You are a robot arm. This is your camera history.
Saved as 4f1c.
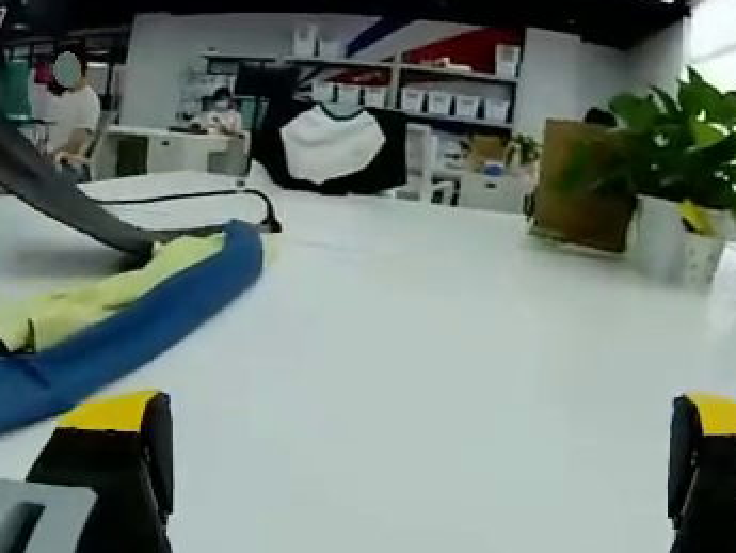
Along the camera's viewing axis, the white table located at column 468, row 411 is 0.280 m out.
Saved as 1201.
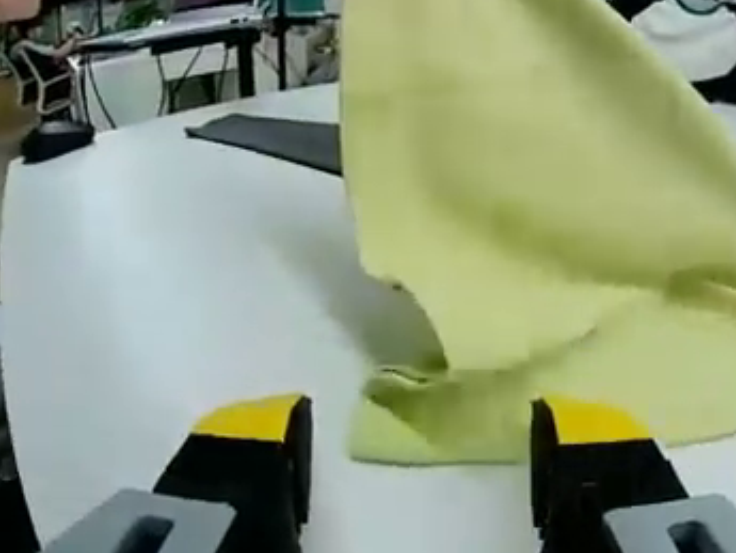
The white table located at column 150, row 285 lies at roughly 0.213 m from the camera.
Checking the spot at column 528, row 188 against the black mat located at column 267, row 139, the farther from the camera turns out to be the black mat located at column 267, row 139.
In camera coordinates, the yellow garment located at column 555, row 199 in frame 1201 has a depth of 0.162 m.
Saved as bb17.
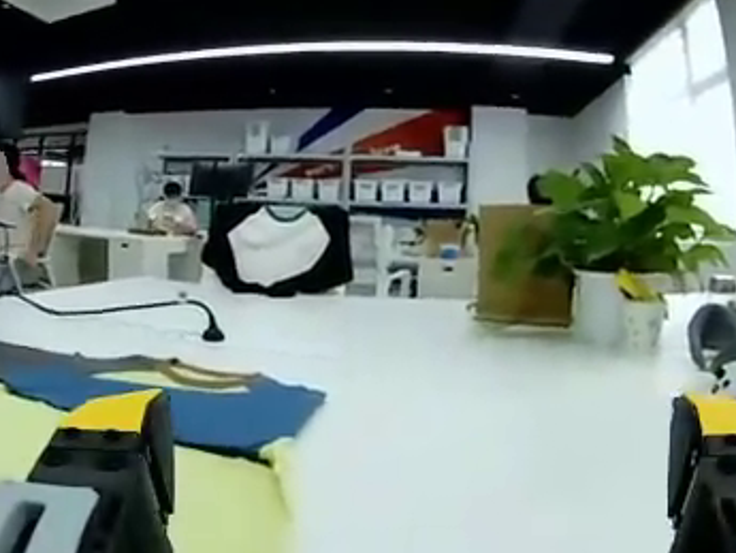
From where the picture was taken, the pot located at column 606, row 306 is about 0.675 m away.
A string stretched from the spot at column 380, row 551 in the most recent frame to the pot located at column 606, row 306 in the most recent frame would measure 0.597 m.
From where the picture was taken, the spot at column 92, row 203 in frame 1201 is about 0.300 m away.
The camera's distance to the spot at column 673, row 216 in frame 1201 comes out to 0.158 m.
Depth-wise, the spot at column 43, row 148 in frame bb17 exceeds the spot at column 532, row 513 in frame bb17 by 5.398 m.
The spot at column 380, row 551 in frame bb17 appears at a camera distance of 0.236 m.
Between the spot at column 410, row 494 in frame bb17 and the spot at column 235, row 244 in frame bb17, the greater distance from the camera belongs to the spot at column 235, row 244 in frame bb17.
